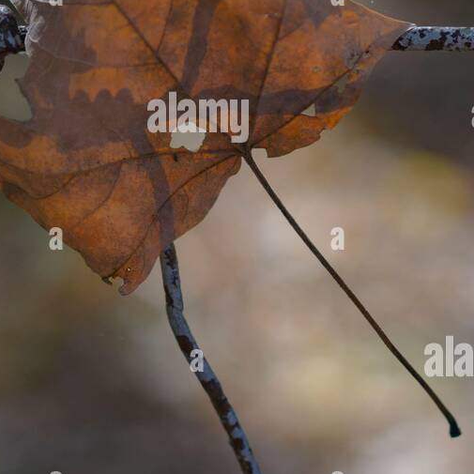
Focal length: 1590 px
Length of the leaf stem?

Roughly 7.7 cm

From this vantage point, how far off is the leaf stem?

Roughly 34.9 cm

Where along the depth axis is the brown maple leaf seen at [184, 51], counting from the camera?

Roughly 34.5 cm

